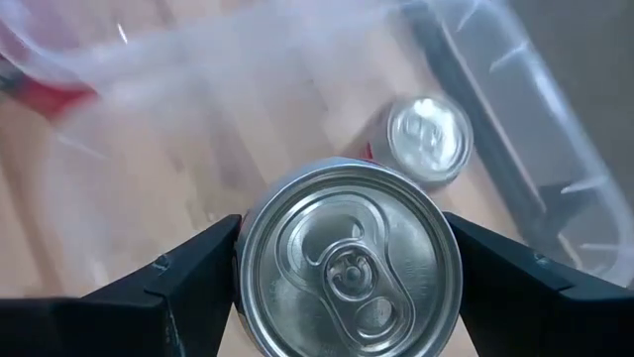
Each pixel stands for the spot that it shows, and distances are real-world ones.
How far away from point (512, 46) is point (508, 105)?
0.079 metres

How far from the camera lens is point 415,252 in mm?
86

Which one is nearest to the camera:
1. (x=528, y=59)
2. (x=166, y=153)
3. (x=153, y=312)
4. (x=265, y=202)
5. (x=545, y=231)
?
(x=153, y=312)

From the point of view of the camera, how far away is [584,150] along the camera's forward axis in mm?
363

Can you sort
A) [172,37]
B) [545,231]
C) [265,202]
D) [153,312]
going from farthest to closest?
1. [545,231]
2. [172,37]
3. [265,202]
4. [153,312]

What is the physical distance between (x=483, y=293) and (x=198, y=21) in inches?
13.31

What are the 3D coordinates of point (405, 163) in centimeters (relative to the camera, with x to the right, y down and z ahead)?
(5.3, -0.8, 18.5)

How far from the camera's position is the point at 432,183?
0.188 m

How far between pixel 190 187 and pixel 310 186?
226 millimetres

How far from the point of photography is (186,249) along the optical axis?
0.078m

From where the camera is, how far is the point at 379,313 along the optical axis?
81 mm

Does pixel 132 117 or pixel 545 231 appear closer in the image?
pixel 132 117

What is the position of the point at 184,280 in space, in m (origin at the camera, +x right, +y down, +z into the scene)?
(-0.026, 0.021, 0.066)

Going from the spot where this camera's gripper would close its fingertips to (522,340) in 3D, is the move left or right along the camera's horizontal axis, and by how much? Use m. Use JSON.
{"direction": "right", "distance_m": 0.034}

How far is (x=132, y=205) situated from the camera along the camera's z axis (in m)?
0.272

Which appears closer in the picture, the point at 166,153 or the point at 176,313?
the point at 176,313

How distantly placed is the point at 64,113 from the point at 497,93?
17.11 inches

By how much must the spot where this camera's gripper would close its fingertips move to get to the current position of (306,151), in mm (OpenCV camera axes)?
(-18, -44, 200)

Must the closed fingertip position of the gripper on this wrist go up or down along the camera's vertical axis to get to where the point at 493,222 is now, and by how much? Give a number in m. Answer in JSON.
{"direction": "down", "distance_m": 0.028}

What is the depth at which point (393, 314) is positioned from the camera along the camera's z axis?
0.082 metres

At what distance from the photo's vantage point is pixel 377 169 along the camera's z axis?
8.8 cm

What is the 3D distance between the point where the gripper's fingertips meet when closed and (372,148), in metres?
0.096

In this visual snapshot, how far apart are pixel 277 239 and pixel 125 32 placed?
31.6cm

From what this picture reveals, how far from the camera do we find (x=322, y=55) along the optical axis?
333 millimetres

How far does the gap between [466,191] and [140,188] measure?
1.022 feet

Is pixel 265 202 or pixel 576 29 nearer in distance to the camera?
pixel 265 202

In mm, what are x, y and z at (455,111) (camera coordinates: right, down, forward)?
(89, -42, 201)
